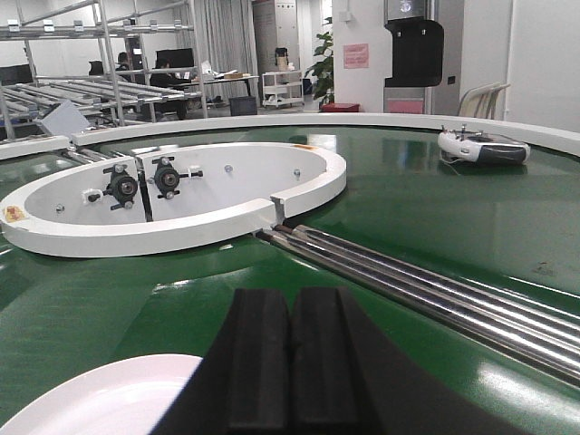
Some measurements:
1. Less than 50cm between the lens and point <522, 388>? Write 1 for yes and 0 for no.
1
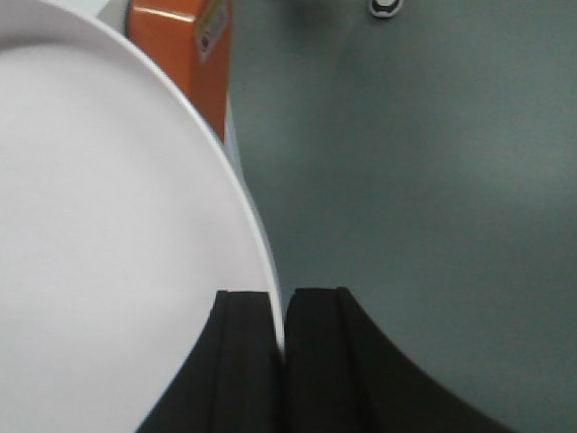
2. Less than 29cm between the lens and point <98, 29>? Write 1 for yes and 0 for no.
1
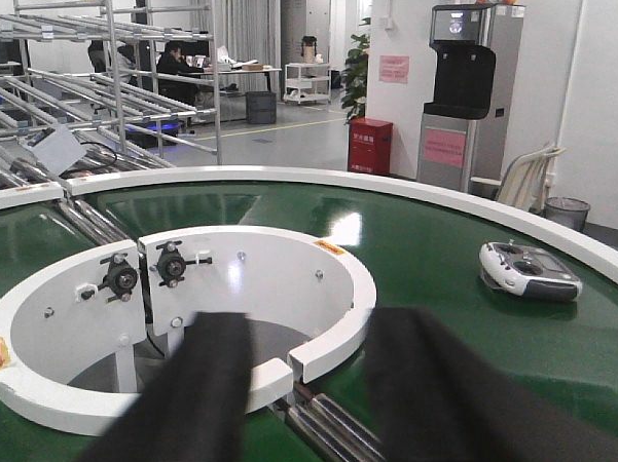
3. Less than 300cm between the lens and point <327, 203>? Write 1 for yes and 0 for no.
1
